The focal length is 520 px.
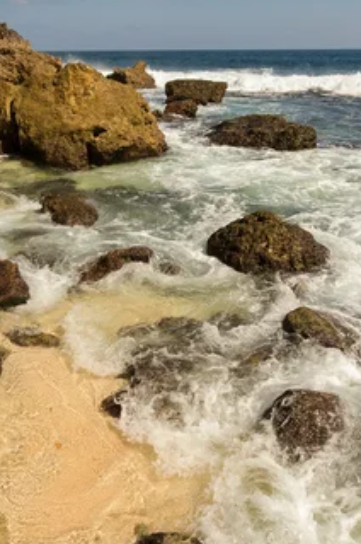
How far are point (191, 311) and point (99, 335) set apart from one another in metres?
1.28

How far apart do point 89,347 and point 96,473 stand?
1.77 meters

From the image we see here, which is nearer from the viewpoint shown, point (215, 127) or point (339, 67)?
point (215, 127)

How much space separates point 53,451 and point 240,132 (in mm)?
14906

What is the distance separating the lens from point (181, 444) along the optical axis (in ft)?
14.8

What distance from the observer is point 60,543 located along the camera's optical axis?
357cm

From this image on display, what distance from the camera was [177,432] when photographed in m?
4.66

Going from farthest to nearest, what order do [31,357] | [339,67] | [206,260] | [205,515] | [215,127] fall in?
[339,67] > [215,127] > [206,260] > [31,357] > [205,515]

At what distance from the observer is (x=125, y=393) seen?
5.06 meters

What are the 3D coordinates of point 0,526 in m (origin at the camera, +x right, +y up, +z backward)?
(-1.28, -1.80, -3.61)

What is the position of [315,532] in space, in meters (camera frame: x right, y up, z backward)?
(0.94, -1.84, -3.85)

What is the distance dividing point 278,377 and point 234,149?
12.4 m

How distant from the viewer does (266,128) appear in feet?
57.2

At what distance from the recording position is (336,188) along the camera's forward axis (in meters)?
12.7

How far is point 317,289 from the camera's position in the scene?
7453 millimetres

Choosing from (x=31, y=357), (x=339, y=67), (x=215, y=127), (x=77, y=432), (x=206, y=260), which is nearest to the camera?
(x=77, y=432)

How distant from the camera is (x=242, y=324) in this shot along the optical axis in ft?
21.0

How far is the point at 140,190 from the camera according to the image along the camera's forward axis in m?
12.0

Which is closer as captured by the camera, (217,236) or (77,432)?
(77,432)

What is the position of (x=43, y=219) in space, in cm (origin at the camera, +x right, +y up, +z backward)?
(-262, 101, -973)

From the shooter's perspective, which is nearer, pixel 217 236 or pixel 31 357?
pixel 31 357

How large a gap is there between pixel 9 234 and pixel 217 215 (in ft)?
13.3

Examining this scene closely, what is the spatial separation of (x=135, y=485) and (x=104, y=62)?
8163 centimetres
